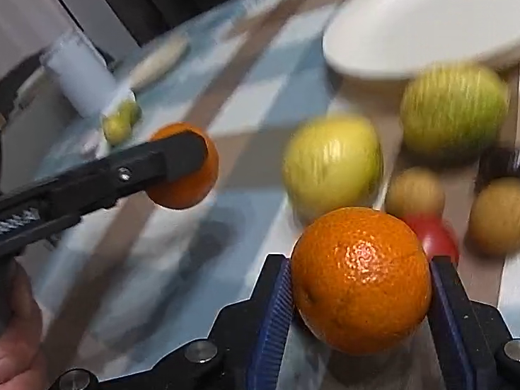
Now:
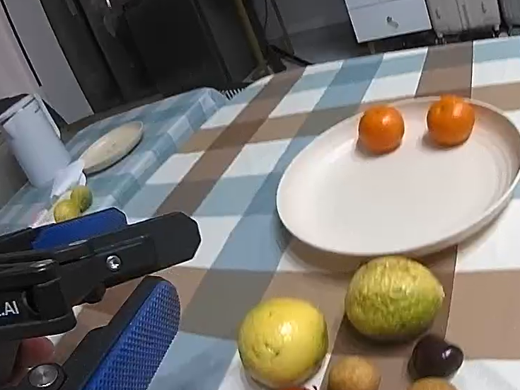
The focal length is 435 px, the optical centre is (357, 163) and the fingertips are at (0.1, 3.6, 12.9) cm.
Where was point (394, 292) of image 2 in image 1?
[453, 89]
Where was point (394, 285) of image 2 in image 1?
[453, 83]
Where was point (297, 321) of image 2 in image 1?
[346, 137]
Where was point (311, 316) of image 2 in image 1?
[362, 131]
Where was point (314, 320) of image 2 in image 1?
[366, 135]
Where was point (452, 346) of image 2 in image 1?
out of view
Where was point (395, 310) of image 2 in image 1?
[456, 112]
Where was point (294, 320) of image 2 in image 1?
[343, 137]
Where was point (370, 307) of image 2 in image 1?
[428, 112]
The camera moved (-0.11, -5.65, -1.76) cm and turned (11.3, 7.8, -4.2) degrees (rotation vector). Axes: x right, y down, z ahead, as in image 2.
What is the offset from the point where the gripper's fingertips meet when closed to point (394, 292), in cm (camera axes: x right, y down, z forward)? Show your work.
Match in image 1: (453, 89)
Lens distortion: small
Corrected for the turn = (453, 89) rotated by (-11.3, -7.8, 4.2) degrees = (393, 181)
Shift in y = 181 - 292 = -111 px
Pixels from centre = 181 - 163 = 18 px
Depth = (focal length · move down - pixels from centre · move ahead) / shift = (435 · (-5.65) - 18 · (-1.76)) / (-111) = (-2457.75 - (-31.68)) / (-111) = -2426.07 / (-111) = 21.9 cm
Right of the camera ≈ 1.9 cm
Down from the camera ≈ 6.7 cm
Offset = (right, down, depth) - fingertips = (1.9, 6.7, 21.9) - (0.1, 3.6, 12.9) = (1.8, 3.1, 9.0) cm
Between the fingers? no
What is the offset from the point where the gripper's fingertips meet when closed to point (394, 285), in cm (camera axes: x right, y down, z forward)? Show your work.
Match in image 1: (453, 83)
Lens distortion: small
Corrected for the turn = (453, 83) rotated by (-11.3, -7.8, 4.2) degrees = (394, 175)
Shift in y = 175 - 285 = -110 px
Pixels from centre = 175 - 163 = 12 px
Depth = (focal length · move down - pixels from centre · move ahead) / shift = (435 · (-5.65) - 12 · (-1.76)) / (-110) = (-2457.75 - (-21.12)) / (-110) = -2436.63 / (-110) = 22.2 cm
Right of the camera ≈ 1.9 cm
Down from the camera ≈ 6.4 cm
Offset = (right, down, depth) - fingertips = (1.9, 6.4, 22.2) - (0.1, 3.6, 12.9) = (1.8, 2.8, 9.3) cm
Between the fingers? no
